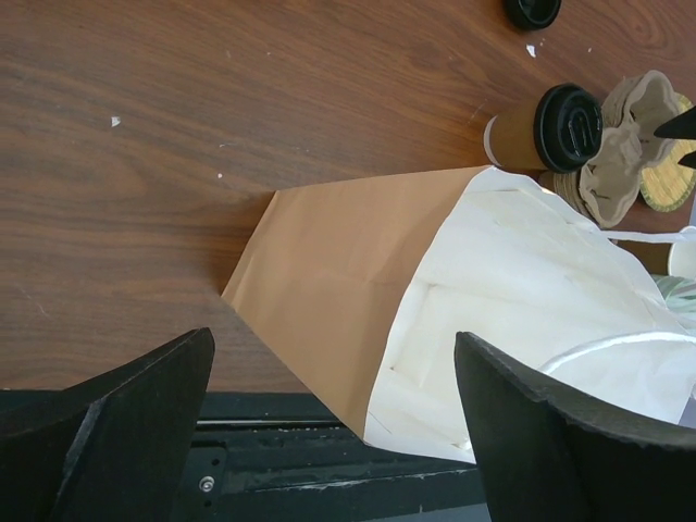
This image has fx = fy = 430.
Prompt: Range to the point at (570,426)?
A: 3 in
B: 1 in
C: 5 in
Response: A: 3 in

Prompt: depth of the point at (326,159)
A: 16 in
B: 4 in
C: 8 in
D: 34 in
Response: A: 16 in

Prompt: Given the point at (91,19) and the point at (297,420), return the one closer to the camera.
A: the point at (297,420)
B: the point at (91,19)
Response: B: the point at (91,19)

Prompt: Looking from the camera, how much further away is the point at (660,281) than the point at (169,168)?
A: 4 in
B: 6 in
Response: A: 4 in

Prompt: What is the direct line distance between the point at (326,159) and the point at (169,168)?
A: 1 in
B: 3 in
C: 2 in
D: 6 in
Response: D: 6 in

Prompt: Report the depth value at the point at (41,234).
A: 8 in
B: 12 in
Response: B: 12 in

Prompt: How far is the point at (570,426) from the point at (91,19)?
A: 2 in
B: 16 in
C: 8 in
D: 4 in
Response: B: 16 in

